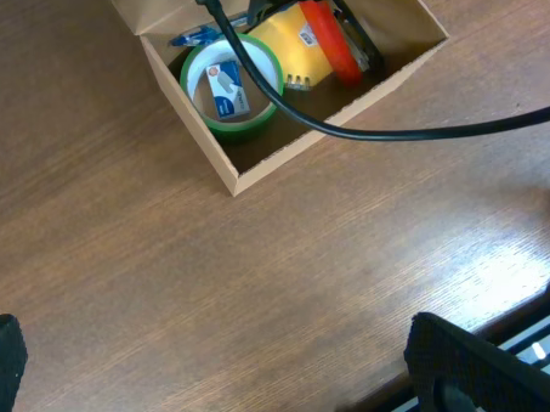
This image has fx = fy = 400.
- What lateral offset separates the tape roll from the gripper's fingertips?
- 0.7 centimetres left
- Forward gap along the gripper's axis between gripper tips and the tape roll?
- 30.7 centimetres
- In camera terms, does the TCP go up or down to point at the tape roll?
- up
